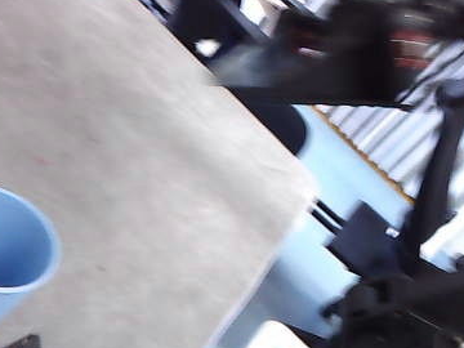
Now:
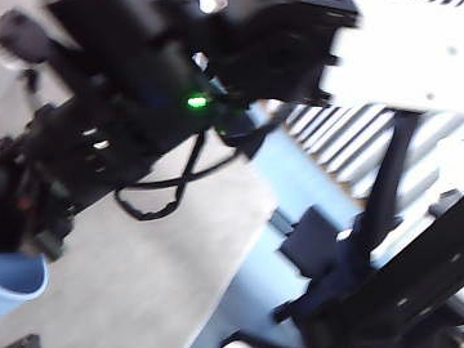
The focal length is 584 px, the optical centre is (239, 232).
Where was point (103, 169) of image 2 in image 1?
moved
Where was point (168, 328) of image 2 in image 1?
[206, 304]
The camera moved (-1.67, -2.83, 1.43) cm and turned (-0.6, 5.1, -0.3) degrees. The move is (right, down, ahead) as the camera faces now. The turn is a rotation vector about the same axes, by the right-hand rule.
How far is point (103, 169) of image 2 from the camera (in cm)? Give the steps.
In image 1: it moved, so can't triangulate
Depth by eye: about 34.1 cm
